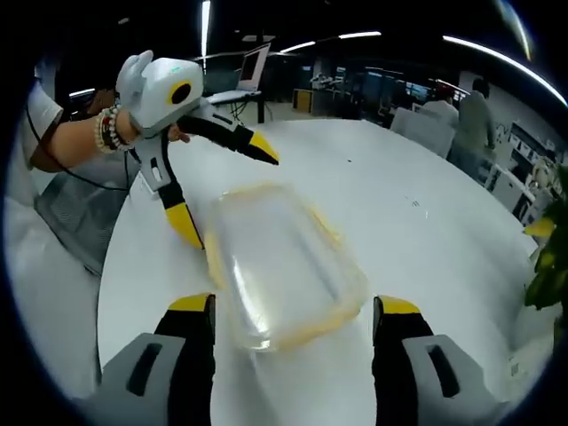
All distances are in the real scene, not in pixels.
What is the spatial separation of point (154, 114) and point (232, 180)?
26.6 cm

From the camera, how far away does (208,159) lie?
1.554 feet

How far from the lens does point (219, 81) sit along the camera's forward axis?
4022mm

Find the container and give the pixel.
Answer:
(280, 257)

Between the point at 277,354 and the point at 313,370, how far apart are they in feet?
0.128

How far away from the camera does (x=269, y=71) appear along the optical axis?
422.5cm

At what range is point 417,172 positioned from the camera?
47.5 centimetres

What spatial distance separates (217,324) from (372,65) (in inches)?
225.40

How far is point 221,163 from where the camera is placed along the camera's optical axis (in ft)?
1.473

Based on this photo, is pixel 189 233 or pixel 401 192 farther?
pixel 401 192

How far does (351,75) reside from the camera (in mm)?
4012

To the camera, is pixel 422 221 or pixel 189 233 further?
pixel 422 221

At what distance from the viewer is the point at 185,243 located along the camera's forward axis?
246mm

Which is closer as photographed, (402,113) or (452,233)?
(452,233)

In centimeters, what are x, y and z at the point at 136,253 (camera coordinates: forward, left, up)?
(22.0, 24.7, -6.0)

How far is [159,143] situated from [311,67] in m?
6.179

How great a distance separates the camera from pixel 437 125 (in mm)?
878

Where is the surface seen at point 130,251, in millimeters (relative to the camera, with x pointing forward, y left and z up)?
(221, 263, -59)
